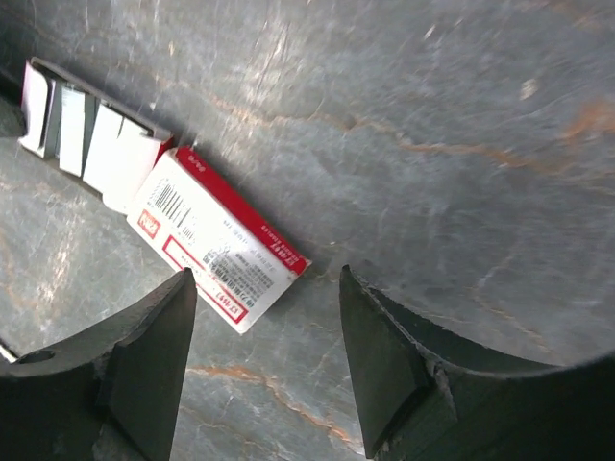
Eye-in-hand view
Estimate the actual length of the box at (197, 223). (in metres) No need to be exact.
0.07
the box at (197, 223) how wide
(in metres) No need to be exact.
0.04
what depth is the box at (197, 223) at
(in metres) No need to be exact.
0.16
